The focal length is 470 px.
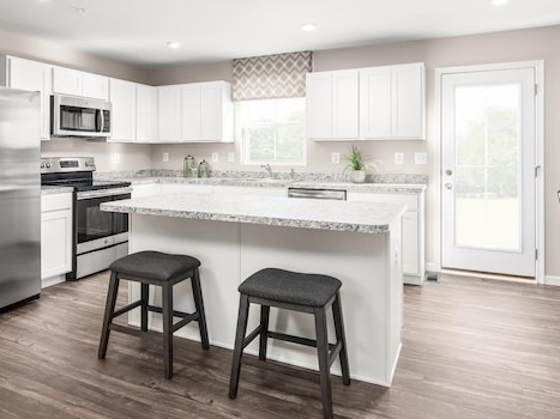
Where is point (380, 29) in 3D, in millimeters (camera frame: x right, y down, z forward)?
(937, -1694, 4501)

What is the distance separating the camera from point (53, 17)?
12.8 ft

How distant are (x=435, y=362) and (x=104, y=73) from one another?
189 inches

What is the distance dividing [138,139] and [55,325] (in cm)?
301

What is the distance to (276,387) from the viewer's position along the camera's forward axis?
7.82 feet

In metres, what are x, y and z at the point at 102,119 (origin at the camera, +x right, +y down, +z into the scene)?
(-1.91, -0.98, 4.90)

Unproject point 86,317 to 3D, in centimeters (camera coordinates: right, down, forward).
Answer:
(-144, 81, 335)

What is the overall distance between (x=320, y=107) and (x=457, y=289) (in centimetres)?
227

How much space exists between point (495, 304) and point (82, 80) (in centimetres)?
444

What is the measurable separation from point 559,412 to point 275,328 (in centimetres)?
139

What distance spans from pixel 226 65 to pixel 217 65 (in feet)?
0.43

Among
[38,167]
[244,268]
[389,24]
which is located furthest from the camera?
[389,24]

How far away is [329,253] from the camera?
249 cm

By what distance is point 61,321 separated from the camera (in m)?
3.25

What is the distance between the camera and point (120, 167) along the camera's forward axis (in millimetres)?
5768

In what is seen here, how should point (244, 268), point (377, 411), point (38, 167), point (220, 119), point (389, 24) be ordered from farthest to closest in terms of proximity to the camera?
point (220, 119) → point (389, 24) → point (38, 167) → point (244, 268) → point (377, 411)

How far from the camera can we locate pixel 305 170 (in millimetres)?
5519

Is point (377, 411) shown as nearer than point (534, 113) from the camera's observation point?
Yes

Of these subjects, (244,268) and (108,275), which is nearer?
(244,268)

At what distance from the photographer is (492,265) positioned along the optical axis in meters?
4.83

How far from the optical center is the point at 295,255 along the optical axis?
2.57 metres

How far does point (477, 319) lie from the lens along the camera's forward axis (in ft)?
11.6

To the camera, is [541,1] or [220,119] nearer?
[541,1]
